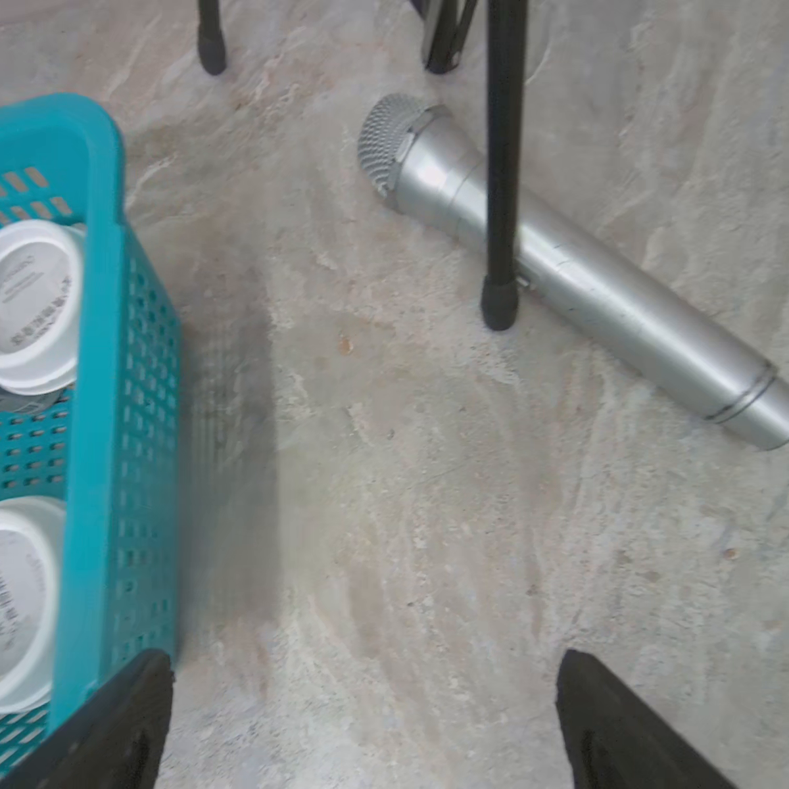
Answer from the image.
Q: To get the tool pointing straight at the silver microphone at (571, 274), which way do I go and by how much? In millimeters, please. Roughly is fine. Digits only. Count right and down as positive.
A: [92, -52]
